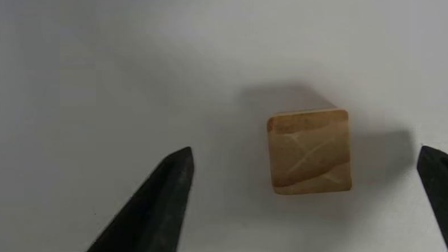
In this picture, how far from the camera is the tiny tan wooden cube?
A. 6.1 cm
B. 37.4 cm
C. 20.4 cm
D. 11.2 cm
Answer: D. 11.2 cm
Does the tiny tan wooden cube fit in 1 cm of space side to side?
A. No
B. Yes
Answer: A. No
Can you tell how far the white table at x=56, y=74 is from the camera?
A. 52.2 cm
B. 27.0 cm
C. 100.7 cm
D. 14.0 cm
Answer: D. 14.0 cm
